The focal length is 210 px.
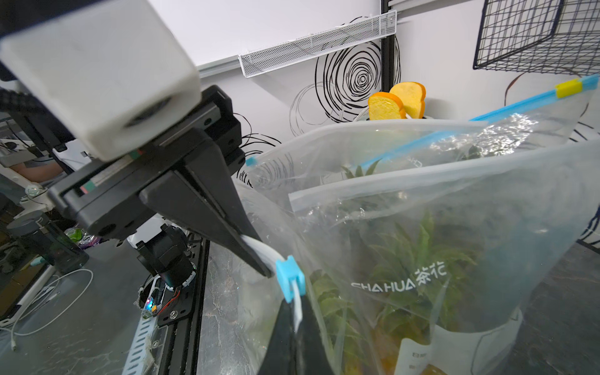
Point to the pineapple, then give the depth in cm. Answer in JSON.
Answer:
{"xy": [416, 259], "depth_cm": 15.3}

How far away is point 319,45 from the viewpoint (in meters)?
0.615

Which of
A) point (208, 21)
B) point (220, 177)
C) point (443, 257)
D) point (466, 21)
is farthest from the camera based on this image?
point (208, 21)

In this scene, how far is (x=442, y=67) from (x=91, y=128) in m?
0.732

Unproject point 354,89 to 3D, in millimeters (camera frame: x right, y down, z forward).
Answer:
(215, -321, 743)

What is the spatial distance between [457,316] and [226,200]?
19.7cm

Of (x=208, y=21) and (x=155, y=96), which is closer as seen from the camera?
(x=155, y=96)

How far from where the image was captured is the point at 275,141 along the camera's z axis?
74.9 centimetres

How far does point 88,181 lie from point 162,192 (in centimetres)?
3.3

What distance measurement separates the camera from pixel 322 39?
2.014ft

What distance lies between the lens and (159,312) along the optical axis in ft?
1.430

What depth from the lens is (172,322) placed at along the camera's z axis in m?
0.419

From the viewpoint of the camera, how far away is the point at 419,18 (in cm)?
57.1

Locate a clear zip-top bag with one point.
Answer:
[470,211]

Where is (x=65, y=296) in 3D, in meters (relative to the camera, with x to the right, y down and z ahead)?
(-0.601, 0.270, 0.548)

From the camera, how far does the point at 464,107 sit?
0.536 meters

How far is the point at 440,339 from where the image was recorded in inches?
6.84

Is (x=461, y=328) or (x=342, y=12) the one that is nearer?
(x=461, y=328)

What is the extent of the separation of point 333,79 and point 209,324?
0.728 metres
